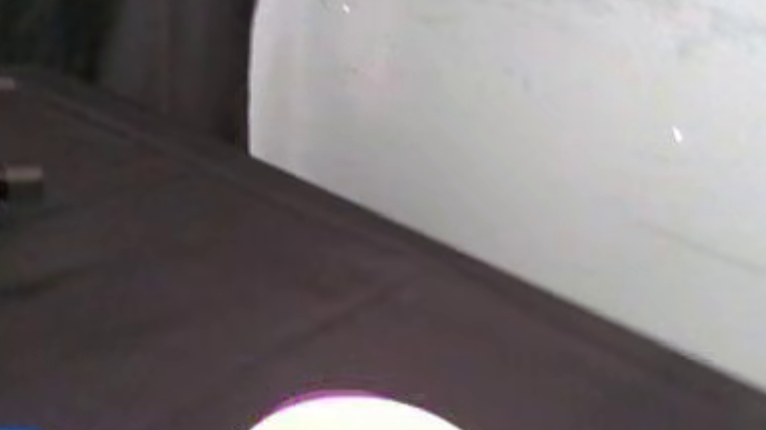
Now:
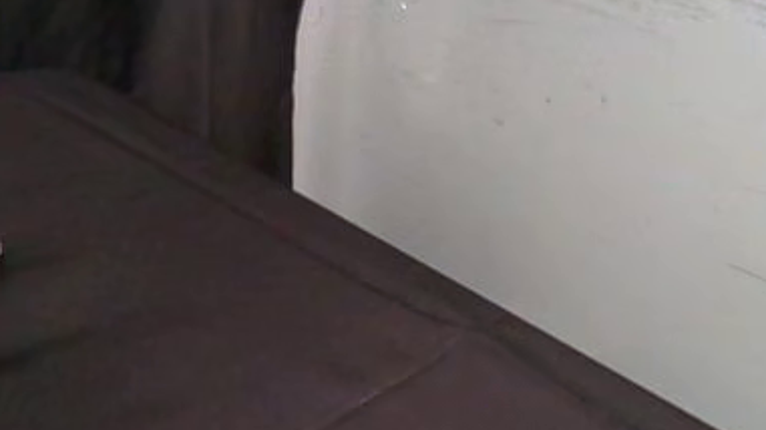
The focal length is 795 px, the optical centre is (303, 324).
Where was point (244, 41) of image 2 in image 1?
[202, 39]
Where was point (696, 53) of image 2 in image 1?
[601, 41]
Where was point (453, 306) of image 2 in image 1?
[408, 244]
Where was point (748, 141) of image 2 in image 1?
[646, 115]
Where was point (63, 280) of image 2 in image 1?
[67, 228]
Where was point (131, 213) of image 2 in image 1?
[119, 178]
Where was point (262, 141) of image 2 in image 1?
[220, 130]
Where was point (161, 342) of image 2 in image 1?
[163, 273]
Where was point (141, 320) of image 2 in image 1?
[142, 257]
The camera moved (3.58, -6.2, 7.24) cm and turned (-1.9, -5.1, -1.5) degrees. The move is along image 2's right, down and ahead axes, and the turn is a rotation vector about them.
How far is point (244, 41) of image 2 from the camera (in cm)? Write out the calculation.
In image 1: (202, 39)
Lens distortion: small
Without the rotation = (202, 39) rotated by (1.9, 5.1, 1.5) degrees = (280, 9)
Shift in x = 280 - 244 = 36 px
Pixels from centre = 280 - 303 = -23 px
Depth = (focal length * move right - pixels from centre * move ahead) / shift = (795 * 3.58 - (-23) * 7.24) / 36 = (2846.1 - (-166.52)) / 36 = 3012.62 / 36 = 83.7 cm
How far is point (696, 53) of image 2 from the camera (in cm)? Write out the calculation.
In image 1: (601, 41)
Lens distortion: small
Without the rotation = (601, 41) rotated by (1.9, 5.1, 1.5) degrees = (697, 8)
Shift in y = 8 - 53 = -45 px
Pixels from centre = 8 - 324 = -316 px
Depth = (focal length * move down - pixels from centre * move ahead) / shift = (795 * (-6.2) - (-316) * 7.24) / (-45) = (-4929 - (-2287.84)) / (-45) = -2641.16 / (-45) = 58.7 cm
